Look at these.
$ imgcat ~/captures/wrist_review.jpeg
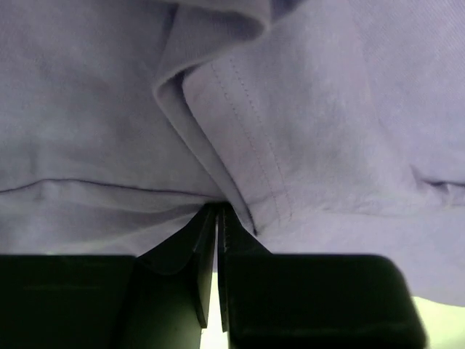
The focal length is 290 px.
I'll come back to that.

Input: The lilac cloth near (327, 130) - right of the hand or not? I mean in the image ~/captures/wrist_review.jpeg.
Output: Yep.
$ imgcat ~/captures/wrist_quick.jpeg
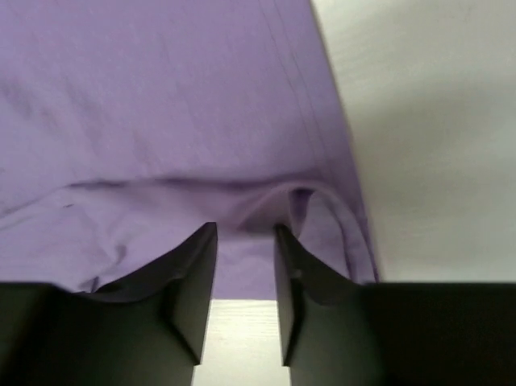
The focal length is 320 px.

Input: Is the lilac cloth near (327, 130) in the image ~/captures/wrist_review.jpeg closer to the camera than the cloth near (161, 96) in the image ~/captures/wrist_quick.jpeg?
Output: Yep.
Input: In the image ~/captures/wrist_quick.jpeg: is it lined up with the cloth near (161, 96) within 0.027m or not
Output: Nope.
